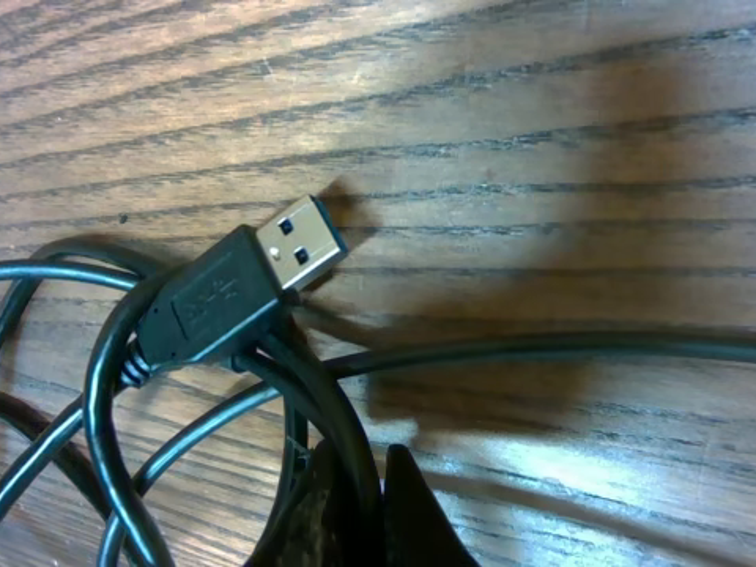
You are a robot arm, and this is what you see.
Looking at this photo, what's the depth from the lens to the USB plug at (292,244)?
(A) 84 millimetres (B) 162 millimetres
(A) 84 millimetres
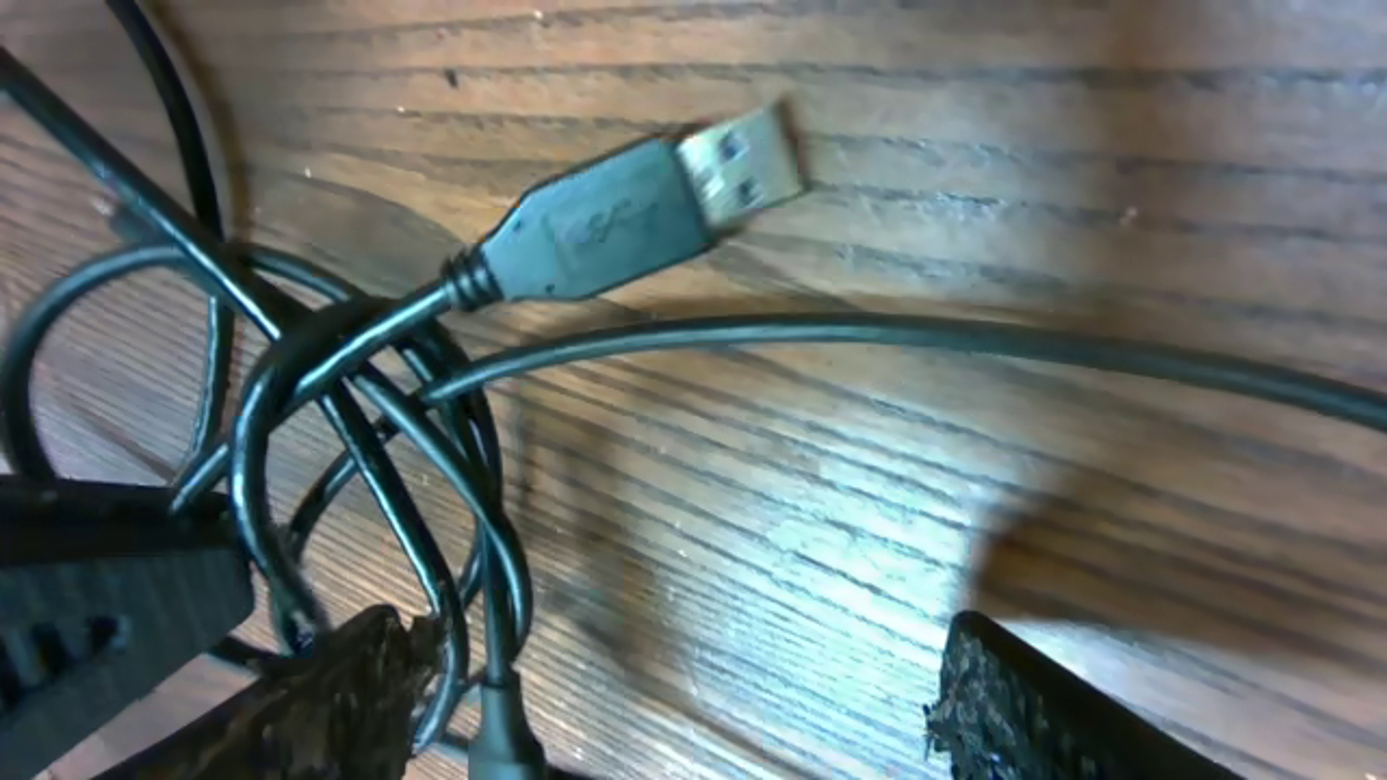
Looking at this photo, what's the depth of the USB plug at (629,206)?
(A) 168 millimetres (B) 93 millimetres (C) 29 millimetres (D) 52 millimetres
(B) 93 millimetres
